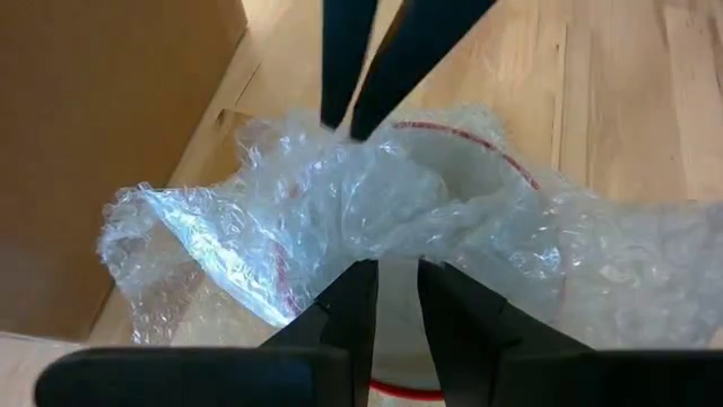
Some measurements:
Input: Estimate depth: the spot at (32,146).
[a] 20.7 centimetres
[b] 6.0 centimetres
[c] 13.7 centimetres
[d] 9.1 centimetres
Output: [c]
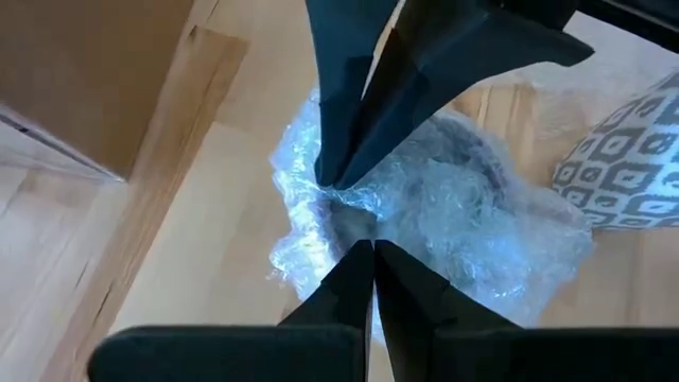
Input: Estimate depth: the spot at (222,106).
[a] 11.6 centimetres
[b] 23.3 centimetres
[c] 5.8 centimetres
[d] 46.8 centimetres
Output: [b]
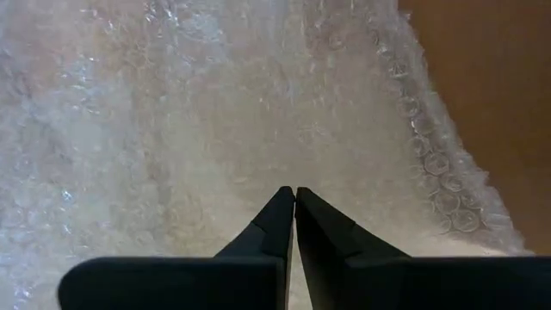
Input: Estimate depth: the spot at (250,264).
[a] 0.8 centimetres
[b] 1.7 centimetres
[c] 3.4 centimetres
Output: [c]
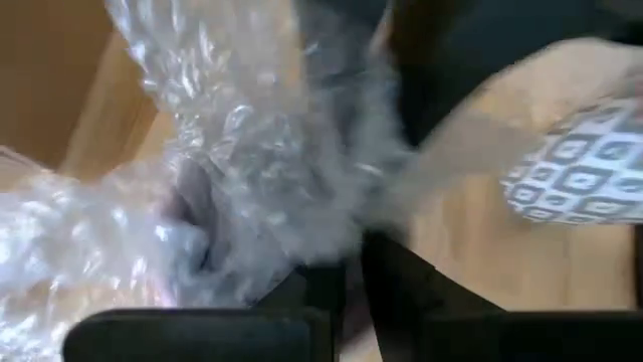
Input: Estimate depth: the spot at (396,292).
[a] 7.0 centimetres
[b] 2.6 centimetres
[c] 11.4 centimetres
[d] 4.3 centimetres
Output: [a]
